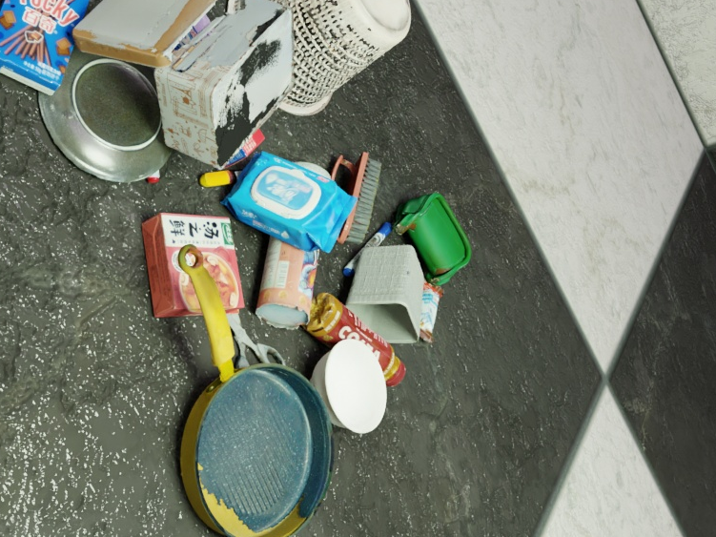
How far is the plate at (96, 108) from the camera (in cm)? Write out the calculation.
Edge pixels: (40, 114), (160, 115)
Real size ≈ 13.8 cm
Apparent size = √((160 − 40)² + (115 − 114)²) = 120 px
Focal length ≈ 870 px
Distance from the camera = focal length × real size / apparent size = 870 × 13.8 / 120 = 100.0 cm
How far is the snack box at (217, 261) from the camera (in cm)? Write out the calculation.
Edge pixels: (193, 215), (193, 315)
Real size ≈ 11.8 cm
Apparent size = 315 − 215 = 100 px
Distance from the camera = focal length × real size / apparent size = 870 × 11.8 / 100 = 102.7 cm
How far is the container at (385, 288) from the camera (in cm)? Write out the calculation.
Edge pixels: (392, 245), (392, 344)
Real size ≈ 13.9 cm
Apparent size = 344 − 245 = 99 px
Distance from the camera = focal length × real size / apparent size = 870 × 13.9 / 99 = 122.2 cm
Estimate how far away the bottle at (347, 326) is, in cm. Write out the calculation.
Edge pixels: (311, 304), (400, 382)
Real size ≈ 16.0 cm
Apparent size = √((400 − 311)² + (382 − 304)²) = 118 px
Distance from the camera = focal length × real size / apparent size = 870 × 16.0 / 118 = 118.0 cm
